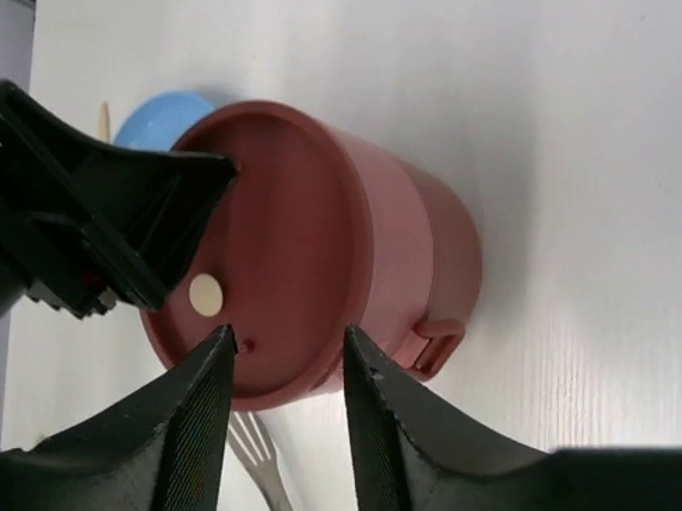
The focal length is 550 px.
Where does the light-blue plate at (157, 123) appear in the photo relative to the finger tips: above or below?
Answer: In the photo, the light-blue plate at (157, 123) is above the finger tips.
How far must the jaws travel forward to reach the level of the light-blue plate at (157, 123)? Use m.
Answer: Around 0.364 m forward.
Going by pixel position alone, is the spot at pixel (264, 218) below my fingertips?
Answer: No.
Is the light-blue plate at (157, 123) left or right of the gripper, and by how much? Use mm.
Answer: Probably 134 mm left.
